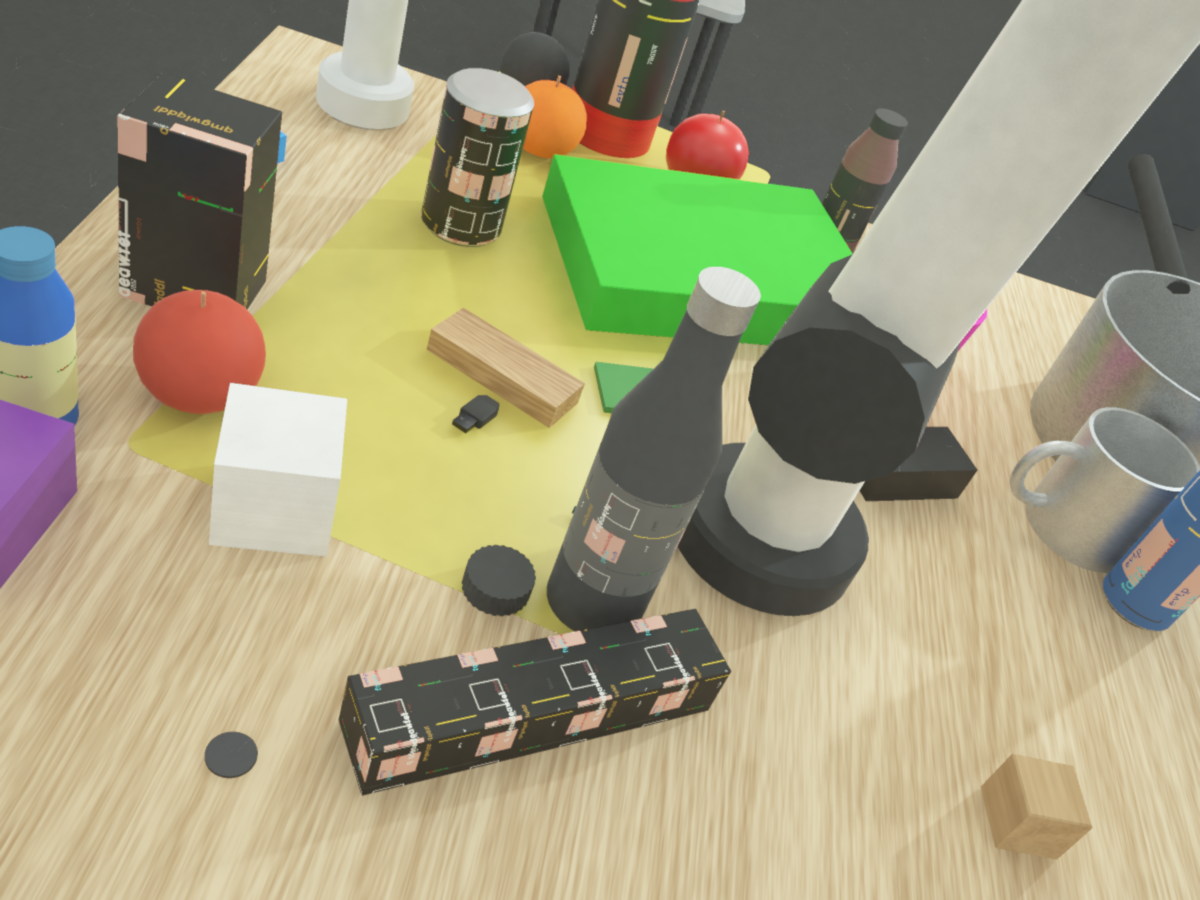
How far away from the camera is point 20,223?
6.513ft

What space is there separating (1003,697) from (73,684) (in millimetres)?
531

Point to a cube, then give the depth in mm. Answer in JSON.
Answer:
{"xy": [277, 470], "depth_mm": 591}

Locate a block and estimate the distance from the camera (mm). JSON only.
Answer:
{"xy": [505, 367], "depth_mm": 775}

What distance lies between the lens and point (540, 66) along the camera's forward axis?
1056mm

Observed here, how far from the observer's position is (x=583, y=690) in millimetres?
574

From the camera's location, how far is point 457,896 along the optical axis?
521 mm

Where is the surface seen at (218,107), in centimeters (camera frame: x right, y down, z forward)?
(-23.4, -21.0, 69.5)

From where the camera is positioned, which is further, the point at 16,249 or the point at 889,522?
the point at 889,522

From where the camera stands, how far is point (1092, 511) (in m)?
0.80

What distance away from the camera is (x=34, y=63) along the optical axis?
2.36 m

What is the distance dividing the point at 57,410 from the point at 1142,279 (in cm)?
82.5

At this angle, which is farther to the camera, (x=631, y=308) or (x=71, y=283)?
(x=631, y=308)

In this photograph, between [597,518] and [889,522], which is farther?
[889,522]

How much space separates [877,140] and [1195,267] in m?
2.70

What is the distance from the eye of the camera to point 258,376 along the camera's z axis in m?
0.68

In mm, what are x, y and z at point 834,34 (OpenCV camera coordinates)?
(787, -1395, 3810)

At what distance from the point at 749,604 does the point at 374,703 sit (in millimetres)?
256

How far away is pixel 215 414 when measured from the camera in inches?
27.40
